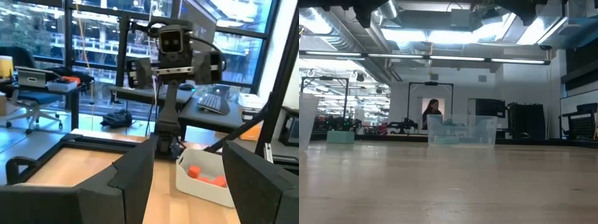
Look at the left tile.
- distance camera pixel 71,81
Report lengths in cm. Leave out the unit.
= 218.2
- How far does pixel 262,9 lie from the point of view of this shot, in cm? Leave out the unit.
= 308.7
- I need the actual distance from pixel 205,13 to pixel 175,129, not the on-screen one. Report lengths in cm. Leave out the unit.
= 80.1
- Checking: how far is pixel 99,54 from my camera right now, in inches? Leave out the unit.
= 137.2
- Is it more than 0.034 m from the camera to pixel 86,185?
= yes
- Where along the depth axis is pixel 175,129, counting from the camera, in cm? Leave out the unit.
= 71.0
